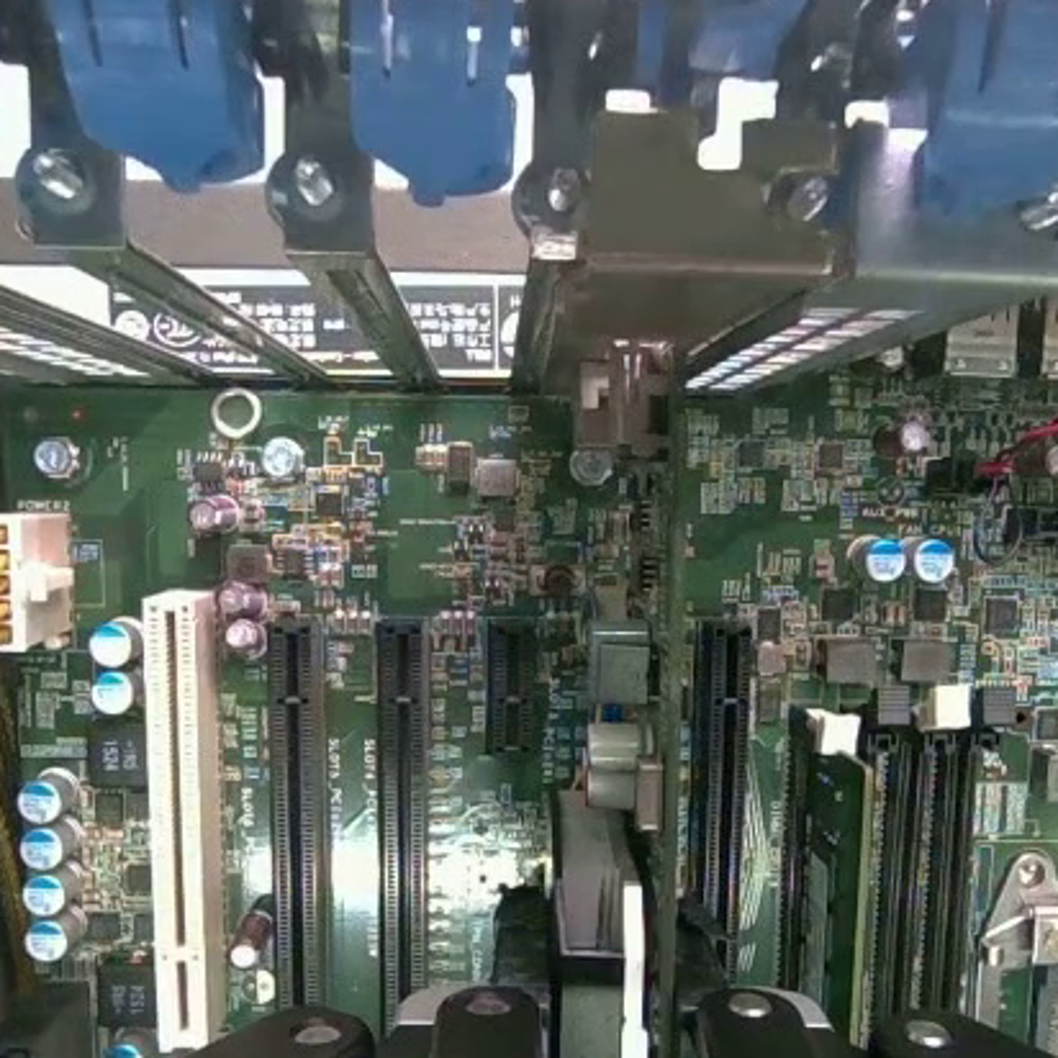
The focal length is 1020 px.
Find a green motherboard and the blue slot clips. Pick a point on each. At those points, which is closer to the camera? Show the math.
Green motherboard: pixel (504, 625), depth ≈ 19.3 cm
Blue slot clips: pixel (427, 86), depth ≈ 7.1 cm
Depths: 7.1 < 19.3
Closer to the camera: blue slot clips
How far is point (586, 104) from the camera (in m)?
0.081
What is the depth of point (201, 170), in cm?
7.7
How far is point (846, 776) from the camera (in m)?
0.180
